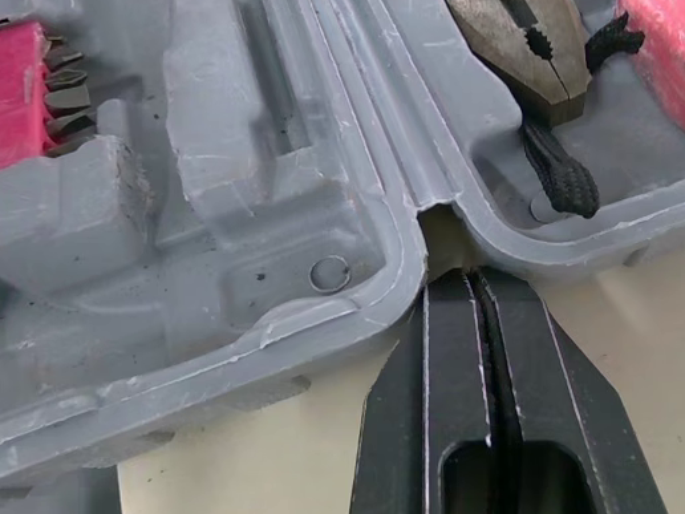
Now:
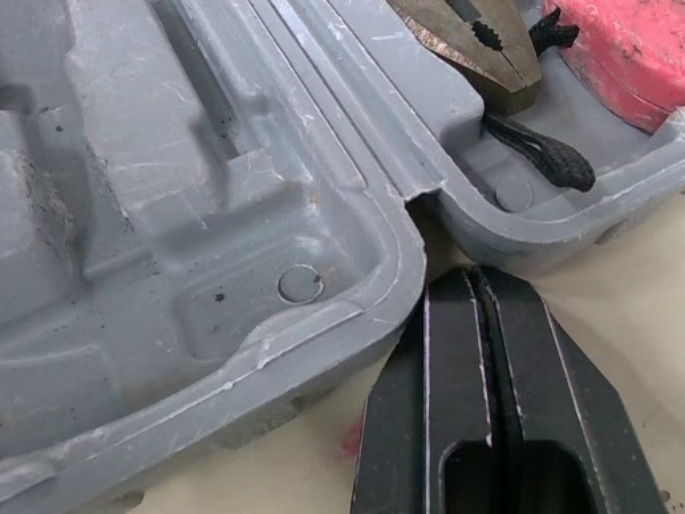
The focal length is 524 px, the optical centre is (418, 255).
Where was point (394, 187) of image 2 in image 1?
moved
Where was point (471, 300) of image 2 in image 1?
on the gripper
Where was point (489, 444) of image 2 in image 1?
on the gripper
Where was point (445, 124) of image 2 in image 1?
moved
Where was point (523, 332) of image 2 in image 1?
on the gripper
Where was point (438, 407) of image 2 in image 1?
on the gripper
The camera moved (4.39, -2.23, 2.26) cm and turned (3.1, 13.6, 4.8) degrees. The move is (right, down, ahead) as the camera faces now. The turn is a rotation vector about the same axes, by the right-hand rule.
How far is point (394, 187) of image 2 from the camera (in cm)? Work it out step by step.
In image 1: it moved, so can't triangulate
Depth by eye ≈ 8.5 cm
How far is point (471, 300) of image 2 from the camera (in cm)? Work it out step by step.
In image 1: it moves with the camera, so can't triangulate
Depth by eye ≈ 8.1 cm
